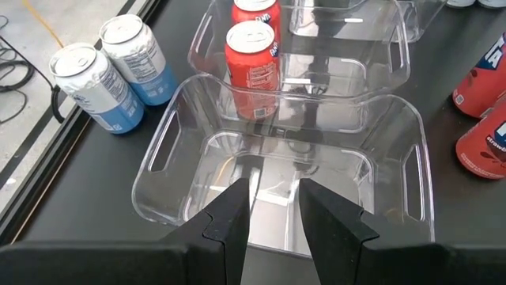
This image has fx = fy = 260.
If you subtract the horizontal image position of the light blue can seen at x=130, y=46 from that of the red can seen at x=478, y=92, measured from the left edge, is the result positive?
yes
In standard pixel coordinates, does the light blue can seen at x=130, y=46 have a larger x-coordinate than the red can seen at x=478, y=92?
no
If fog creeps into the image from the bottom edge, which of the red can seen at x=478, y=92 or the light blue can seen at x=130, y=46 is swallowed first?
the red can
